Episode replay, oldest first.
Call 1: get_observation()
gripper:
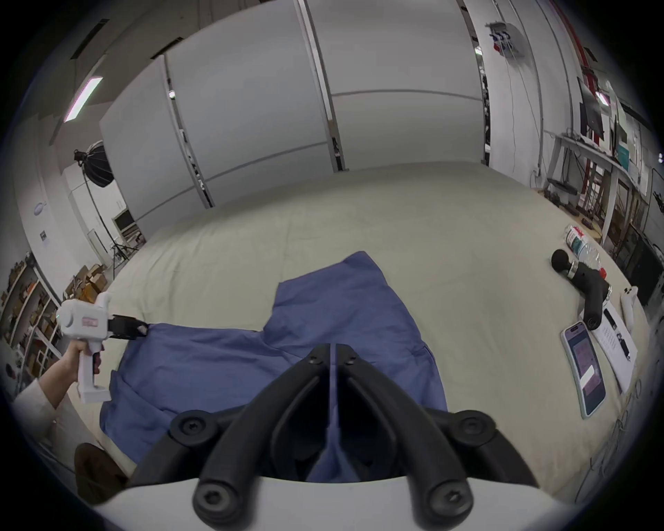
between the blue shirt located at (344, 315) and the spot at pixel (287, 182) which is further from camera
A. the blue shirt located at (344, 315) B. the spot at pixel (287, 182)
B.
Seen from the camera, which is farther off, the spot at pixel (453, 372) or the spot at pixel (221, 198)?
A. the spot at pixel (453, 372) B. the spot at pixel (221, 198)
B.
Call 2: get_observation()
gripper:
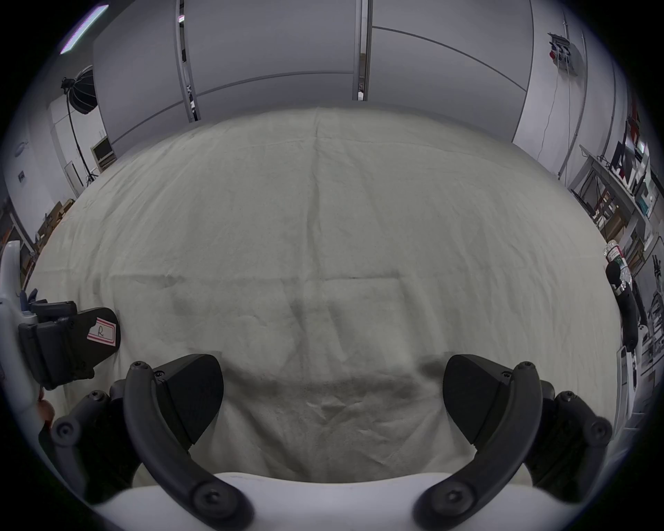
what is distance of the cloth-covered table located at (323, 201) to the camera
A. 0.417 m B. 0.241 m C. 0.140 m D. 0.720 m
C.
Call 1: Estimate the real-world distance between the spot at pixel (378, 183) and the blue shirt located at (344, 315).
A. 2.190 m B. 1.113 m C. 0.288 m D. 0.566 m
D.
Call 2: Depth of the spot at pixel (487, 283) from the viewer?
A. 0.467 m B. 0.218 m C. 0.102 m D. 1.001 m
C.
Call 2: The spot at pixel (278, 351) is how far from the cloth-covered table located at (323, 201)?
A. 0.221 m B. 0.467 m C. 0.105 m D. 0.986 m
C.
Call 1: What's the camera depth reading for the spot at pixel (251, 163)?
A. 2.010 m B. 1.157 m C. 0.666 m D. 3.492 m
B.
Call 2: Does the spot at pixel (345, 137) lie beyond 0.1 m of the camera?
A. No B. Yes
B.
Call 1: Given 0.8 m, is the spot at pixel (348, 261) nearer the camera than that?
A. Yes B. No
A.
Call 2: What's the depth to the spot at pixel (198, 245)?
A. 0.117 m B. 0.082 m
A.
